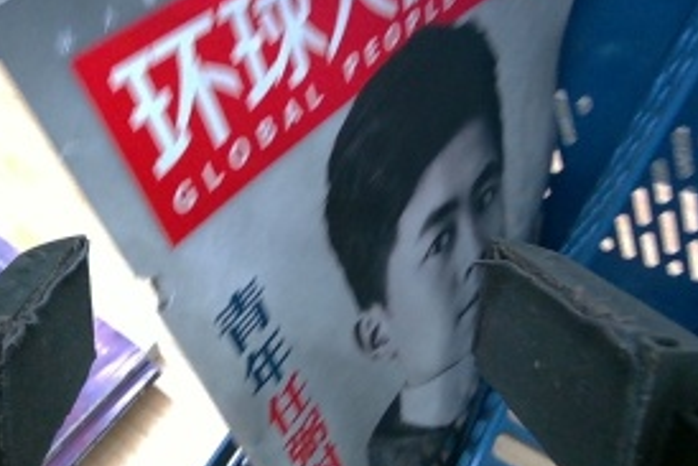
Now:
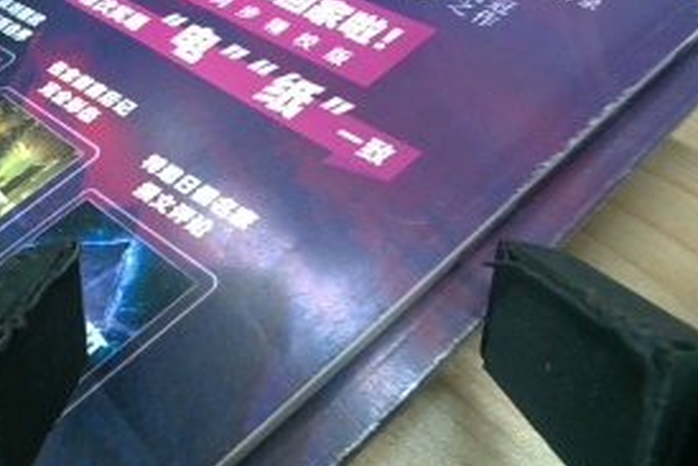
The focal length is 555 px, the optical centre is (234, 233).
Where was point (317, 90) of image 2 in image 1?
out of view
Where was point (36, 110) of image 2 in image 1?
out of view
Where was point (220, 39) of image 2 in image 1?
out of view
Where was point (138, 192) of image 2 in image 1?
out of view
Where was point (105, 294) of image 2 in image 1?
out of view
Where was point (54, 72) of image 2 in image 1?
out of view
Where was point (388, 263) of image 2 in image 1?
out of view
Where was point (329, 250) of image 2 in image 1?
out of view
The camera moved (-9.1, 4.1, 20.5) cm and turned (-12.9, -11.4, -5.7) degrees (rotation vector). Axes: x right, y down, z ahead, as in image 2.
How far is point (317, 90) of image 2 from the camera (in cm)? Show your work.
Same point in image 1: out of view, so can't triangulate
Depth ≈ 12.7 cm
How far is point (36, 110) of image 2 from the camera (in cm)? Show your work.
Same point in image 1: out of view, so can't triangulate
Depth ≈ 14.3 cm
